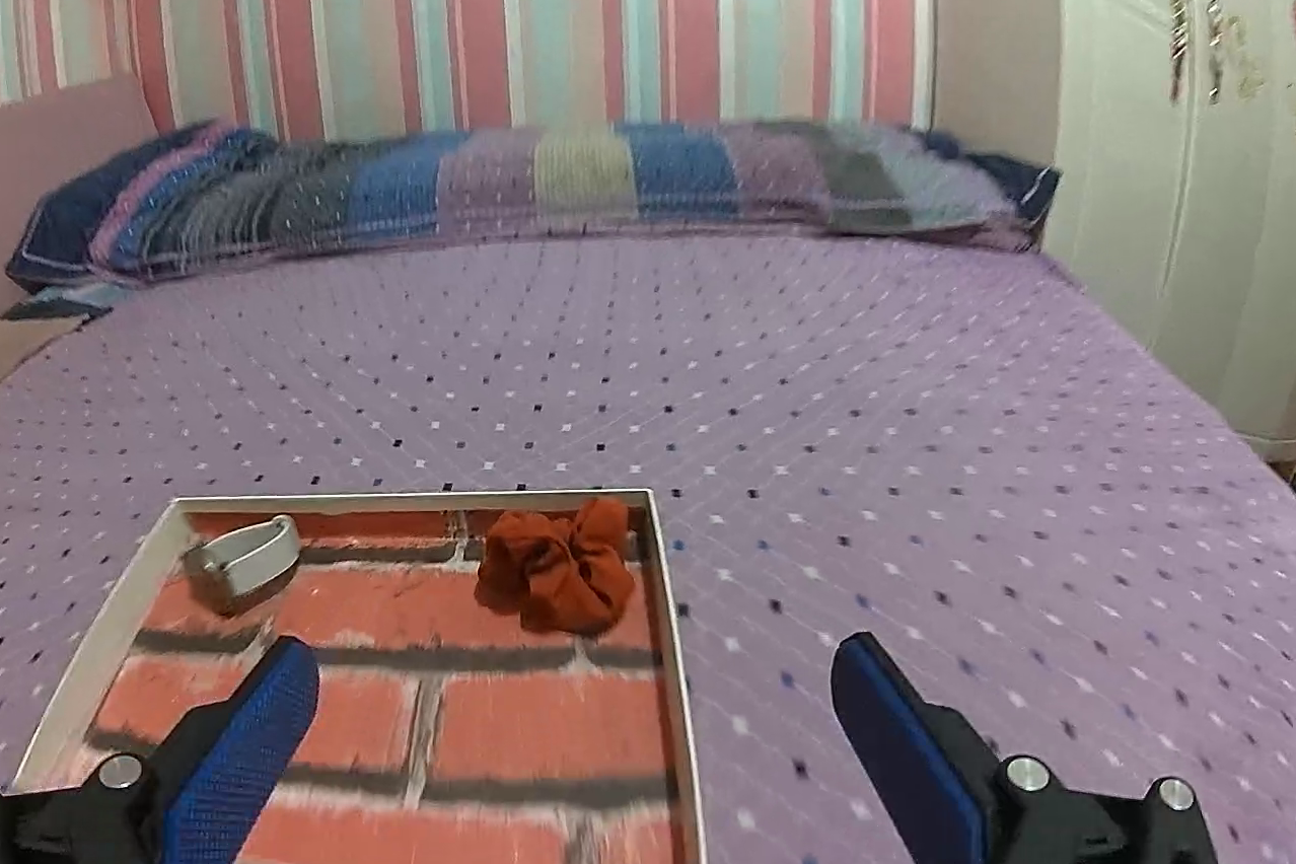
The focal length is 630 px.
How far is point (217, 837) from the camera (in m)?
0.066
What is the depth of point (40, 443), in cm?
54.3
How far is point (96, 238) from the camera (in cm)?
105.5
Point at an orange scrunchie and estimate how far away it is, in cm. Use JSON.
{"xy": [560, 573], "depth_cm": 31.7}
